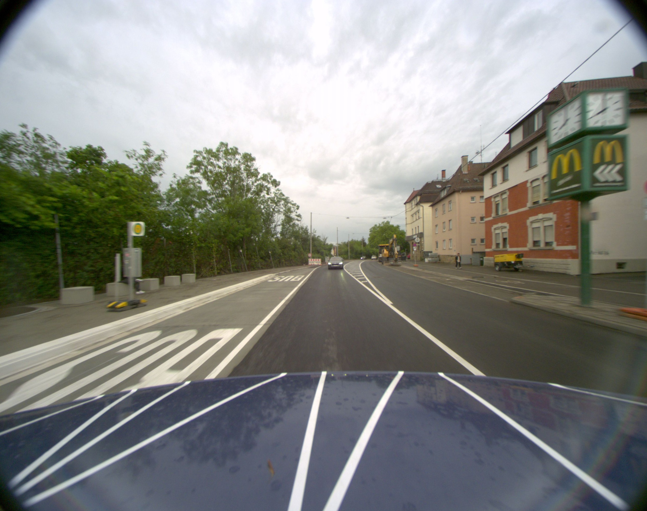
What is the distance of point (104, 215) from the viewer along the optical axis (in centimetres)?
999

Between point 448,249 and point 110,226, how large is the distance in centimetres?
3677

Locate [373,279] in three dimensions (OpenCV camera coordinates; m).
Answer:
(3.15, 1.40, 14.59)

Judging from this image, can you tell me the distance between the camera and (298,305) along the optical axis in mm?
7781

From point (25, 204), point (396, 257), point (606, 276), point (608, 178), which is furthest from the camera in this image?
point (396, 257)

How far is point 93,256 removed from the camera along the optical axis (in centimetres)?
945

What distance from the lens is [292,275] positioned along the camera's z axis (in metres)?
20.2

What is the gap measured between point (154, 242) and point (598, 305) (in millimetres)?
18844

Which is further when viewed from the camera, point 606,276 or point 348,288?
point 606,276

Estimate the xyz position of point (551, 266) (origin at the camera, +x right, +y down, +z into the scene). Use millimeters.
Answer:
(15597, 588, 15655)

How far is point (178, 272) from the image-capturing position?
14509 millimetres

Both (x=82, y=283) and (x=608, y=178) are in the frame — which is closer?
(x=608, y=178)

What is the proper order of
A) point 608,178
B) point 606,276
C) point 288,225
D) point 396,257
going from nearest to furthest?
point 608,178 → point 606,276 → point 396,257 → point 288,225

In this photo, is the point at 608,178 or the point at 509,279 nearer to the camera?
the point at 608,178

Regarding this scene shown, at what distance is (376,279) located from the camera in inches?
581

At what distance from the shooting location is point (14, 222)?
710 centimetres

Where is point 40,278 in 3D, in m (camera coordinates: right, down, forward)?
(-9.68, 0.69, 7.74)

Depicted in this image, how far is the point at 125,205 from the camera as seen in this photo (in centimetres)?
1058

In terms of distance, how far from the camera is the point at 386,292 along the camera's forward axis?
9806 mm

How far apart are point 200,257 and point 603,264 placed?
26.3 meters

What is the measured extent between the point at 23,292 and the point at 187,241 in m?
7.68

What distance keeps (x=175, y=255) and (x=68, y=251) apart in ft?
17.9

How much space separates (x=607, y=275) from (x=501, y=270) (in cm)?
523
